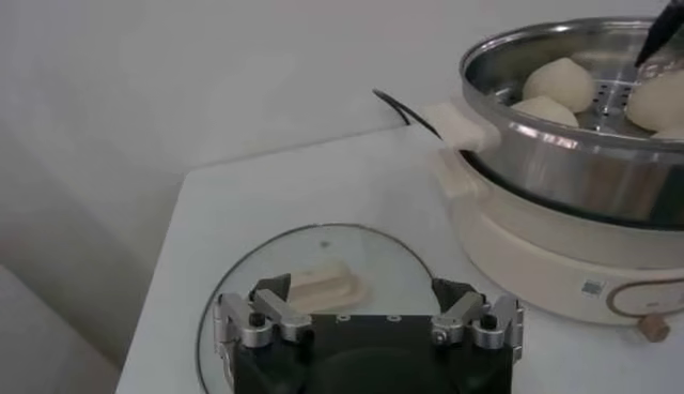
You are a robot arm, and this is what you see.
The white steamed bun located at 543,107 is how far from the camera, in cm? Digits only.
34.0

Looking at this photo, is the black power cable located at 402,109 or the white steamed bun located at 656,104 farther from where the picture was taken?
black power cable

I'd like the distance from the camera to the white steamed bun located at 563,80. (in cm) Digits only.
38.3

